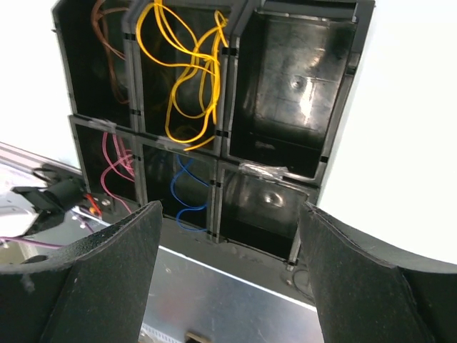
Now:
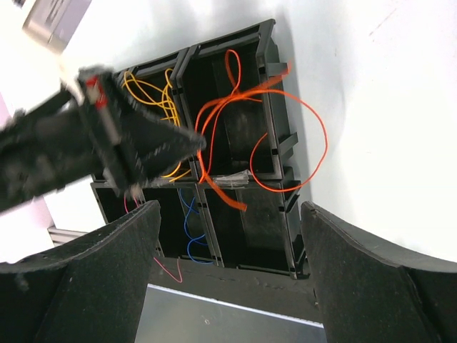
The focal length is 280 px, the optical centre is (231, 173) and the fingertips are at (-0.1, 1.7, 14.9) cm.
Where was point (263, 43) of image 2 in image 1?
[361, 34]
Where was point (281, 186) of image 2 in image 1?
[316, 193]
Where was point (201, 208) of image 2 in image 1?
[212, 185]
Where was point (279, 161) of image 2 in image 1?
[323, 169]
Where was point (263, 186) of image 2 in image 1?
[295, 187]
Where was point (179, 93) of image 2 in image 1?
[230, 54]
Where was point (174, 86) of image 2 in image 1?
[227, 43]
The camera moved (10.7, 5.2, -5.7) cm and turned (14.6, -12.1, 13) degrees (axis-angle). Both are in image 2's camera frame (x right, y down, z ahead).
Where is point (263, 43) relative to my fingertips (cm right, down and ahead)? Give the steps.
Same point in image 1: (361, 34)
Lens distortion: small
Without the rotation = (361, 34) rotated by (-14.6, 12.1, -13) degrees = (394, 73)
Parallax in x = 394 - 263 = 131 px
Pixels from centre = 394 - 231 = 163 px
Depth = (focal length * move right - pixels from centre * move ahead) / parallax = (280 * 10.7 - 163 * (-5.7)) / 131 = (2996 - (-929.1)) / 131 = 3925.1 / 131 = 30.0 cm
Right of the camera = (x - centre x) * depth / focal length = (263 - 231) * 30.0 / 280 = 3.4 cm
Down from the camera = (y - centre y) * depth / focal length = (43 - 173) * 30.0 / 280 = -13.9 cm
Offset = (right, down, depth) - fingertips = (3.4, -13.9, 30.0) - (-0.1, 1.7, 14.9) = (3.5, -15.6, 15.1) cm
Would the fingertips close on that exact spot? no
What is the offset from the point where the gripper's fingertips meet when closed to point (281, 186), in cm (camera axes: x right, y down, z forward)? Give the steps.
Same point in image 1: (316, 193)
Lens distortion: small
Without the rotation = (316, 193) rotated by (-14.6, 12.1, -13) degrees = (403, 242)
Parallax in x = 403 - 281 = 122 px
Pixels from centre = 403 - 231 = 172 px
Depth = (focal length * move right - pixels from centre * move ahead) / parallax = (280 * 10.7 - 172 * (-5.7)) / 122 = (2996 - (-980.4)) / 122 = 3976.4 / 122 = 32.6 cm
Right of the camera = (x - centre x) * depth / focal length = (281 - 231) * 32.6 / 280 = 5.8 cm
Down from the camera = (y - centre y) * depth / focal length = (186 - 173) * 32.6 / 280 = 1.5 cm
Offset = (right, down, depth) - fingertips = (5.8, 1.5, 32.6) - (-0.1, 1.7, 14.9) = (5.9, -0.2, 17.7) cm
Would the fingertips close on that exact spot? no
